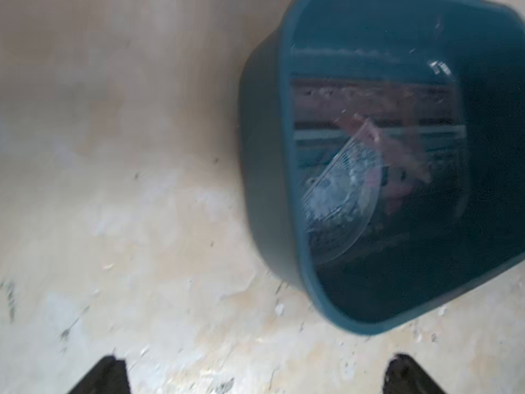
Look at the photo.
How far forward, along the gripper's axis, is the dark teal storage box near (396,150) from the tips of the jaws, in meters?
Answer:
0.188
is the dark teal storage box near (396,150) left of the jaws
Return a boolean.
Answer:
False
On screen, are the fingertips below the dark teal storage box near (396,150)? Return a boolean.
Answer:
True
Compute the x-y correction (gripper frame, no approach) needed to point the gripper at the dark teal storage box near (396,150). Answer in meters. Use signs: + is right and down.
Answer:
0.102, 0.026
